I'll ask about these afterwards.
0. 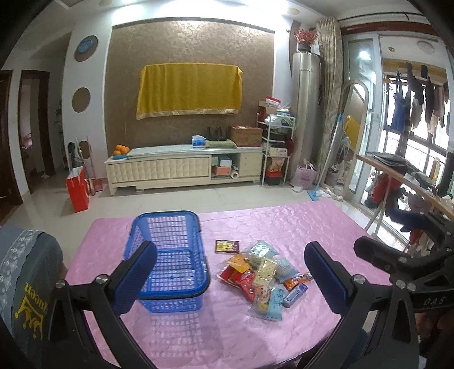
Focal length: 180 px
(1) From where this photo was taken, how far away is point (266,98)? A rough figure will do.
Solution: roughly 1.8 m
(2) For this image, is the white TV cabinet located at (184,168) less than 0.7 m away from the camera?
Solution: no
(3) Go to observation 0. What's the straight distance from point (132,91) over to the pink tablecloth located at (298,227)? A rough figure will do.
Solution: roughly 2.0 m
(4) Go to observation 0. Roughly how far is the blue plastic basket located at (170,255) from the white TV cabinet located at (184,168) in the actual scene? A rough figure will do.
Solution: roughly 1.3 m
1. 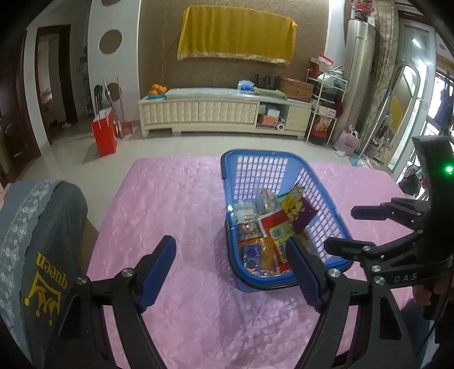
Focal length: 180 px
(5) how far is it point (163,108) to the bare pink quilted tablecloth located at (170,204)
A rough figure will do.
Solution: roughly 1.3 m
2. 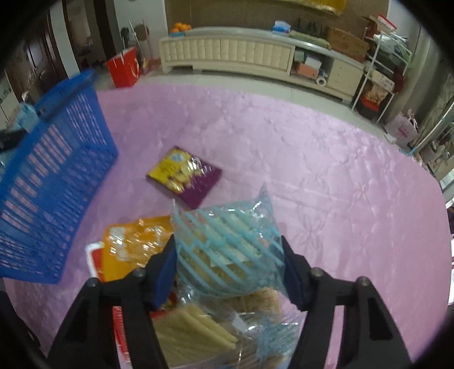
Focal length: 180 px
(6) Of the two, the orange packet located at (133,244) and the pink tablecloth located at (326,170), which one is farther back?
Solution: the pink tablecloth
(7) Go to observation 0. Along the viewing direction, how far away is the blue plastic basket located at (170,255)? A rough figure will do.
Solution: roughly 0.5 m
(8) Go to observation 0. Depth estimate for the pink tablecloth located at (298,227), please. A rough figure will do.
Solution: roughly 0.6 m
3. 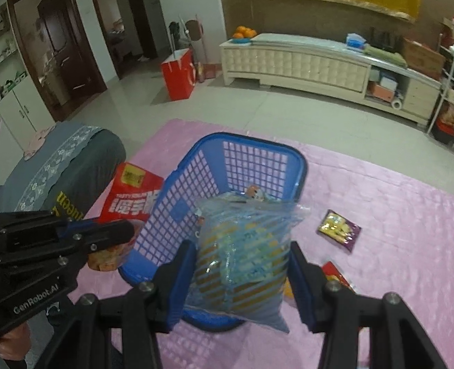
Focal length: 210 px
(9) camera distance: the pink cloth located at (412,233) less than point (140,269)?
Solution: no
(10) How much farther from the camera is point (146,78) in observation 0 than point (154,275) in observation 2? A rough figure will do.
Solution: 1.3 m
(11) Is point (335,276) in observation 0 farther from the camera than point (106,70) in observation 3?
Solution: no
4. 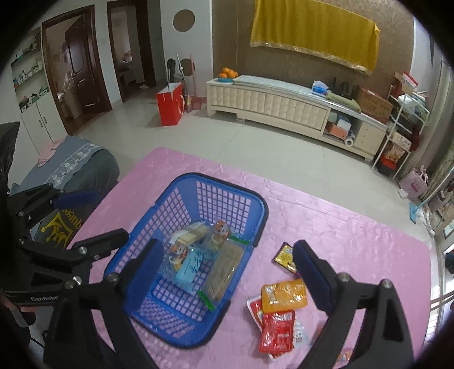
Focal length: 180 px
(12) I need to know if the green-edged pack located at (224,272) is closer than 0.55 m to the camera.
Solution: yes
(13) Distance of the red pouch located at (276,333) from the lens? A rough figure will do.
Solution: roughly 0.2 m
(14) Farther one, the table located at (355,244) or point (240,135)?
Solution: point (240,135)
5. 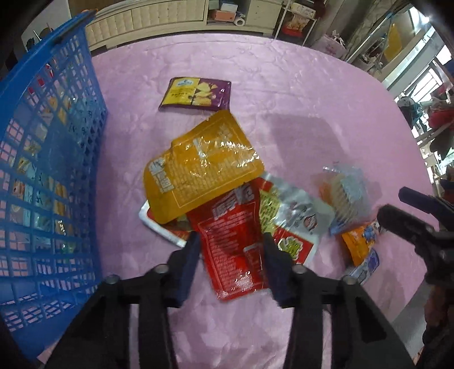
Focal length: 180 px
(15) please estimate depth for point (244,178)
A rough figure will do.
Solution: roughly 0.1 m
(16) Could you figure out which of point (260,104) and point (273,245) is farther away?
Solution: point (260,104)
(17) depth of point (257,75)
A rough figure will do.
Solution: roughly 0.2 m
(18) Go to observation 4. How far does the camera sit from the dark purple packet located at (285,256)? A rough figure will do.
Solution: roughly 0.3 m
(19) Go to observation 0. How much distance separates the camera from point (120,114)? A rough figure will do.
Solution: roughly 1.6 m
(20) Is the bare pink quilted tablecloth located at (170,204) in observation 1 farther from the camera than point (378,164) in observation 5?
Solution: yes
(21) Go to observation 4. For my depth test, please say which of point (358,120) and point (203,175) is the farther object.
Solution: point (358,120)
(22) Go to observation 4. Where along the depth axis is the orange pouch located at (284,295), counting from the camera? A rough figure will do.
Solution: roughly 0.3 m
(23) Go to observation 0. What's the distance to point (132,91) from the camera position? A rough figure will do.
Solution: roughly 1.5 m
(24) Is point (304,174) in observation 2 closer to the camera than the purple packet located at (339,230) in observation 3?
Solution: yes
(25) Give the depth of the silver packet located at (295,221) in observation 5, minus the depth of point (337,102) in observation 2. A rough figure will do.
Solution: -0.9 m
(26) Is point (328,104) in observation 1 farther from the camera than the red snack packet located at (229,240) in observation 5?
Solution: yes
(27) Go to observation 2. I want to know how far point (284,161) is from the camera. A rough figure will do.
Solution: roughly 0.2 m
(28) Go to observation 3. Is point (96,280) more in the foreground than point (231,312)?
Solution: no
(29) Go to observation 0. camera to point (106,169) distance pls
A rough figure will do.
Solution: roughly 1.5 m
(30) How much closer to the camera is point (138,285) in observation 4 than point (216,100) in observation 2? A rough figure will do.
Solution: 0.2 m
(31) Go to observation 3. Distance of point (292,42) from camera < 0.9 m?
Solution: no
